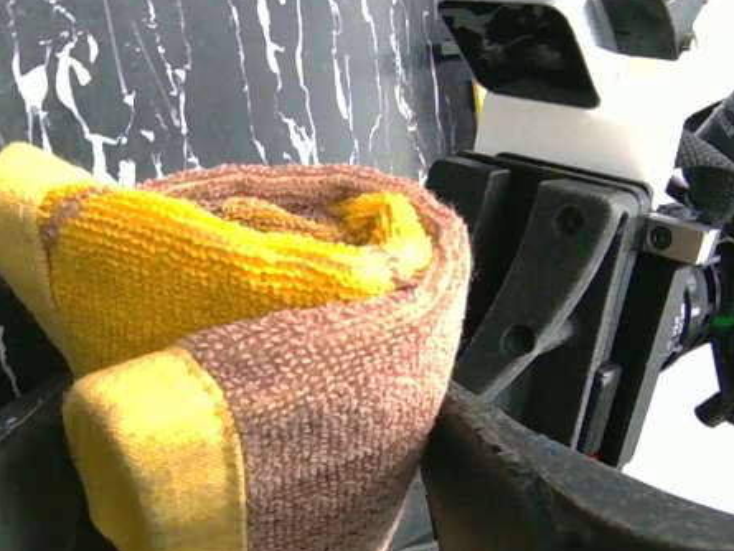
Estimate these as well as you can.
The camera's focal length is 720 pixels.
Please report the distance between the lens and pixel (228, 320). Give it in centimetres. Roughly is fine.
About 10 cm
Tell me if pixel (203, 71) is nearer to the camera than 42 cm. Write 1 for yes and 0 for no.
1
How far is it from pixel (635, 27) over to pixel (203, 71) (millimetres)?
About 117 mm
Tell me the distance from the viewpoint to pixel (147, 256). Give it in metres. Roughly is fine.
About 0.10 m
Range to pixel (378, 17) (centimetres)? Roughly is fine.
About 39 cm
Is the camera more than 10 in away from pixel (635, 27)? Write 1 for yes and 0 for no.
0
